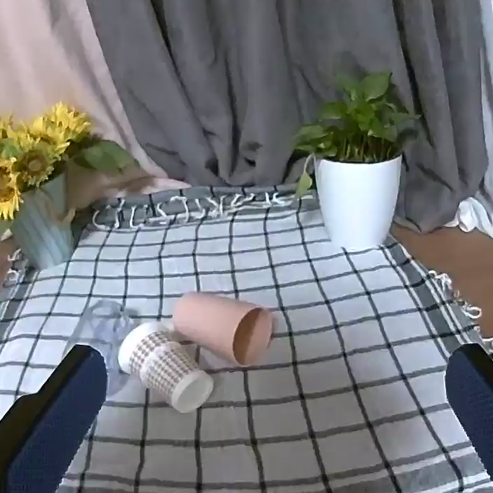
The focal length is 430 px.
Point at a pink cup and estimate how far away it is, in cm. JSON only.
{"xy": [224, 325], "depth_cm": 46.7}
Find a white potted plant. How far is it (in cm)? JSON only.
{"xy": [357, 194], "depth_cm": 64.1}
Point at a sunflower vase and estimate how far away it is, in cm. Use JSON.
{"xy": [38, 201], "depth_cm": 63.7}
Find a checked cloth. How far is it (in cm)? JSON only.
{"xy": [305, 447], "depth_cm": 38.4}
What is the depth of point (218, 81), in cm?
72.4
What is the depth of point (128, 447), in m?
0.387
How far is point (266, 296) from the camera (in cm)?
60.9
